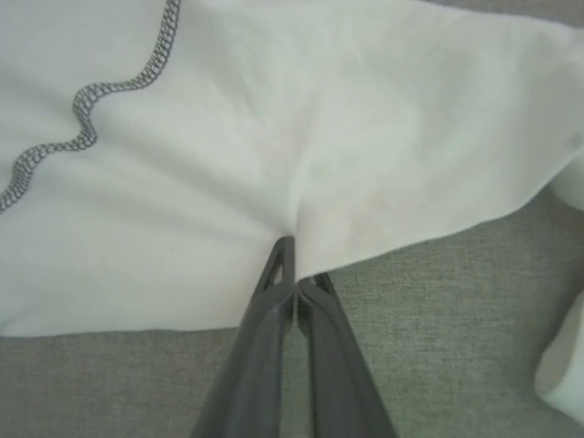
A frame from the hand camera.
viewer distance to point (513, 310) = 10.7 centimetres
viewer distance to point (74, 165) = 11.3 centimetres
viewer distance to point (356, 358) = 6.3 centimetres
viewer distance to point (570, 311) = 10.1 centimetres
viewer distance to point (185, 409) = 10.2 centimetres
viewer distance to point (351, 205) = 11.1 centimetres
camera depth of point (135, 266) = 11.5 centimetres
